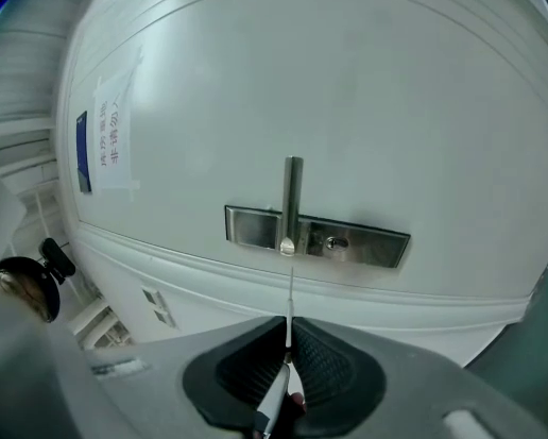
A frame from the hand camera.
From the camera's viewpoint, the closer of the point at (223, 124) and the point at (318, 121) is the point at (318, 121).
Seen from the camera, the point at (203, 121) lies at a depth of 24.2 cm.
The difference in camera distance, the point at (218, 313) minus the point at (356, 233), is 15.5 cm.
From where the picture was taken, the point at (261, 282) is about 31.0 cm away.
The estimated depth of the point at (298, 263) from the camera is 28.1 cm.
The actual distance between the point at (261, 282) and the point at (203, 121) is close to 31.2 cm.
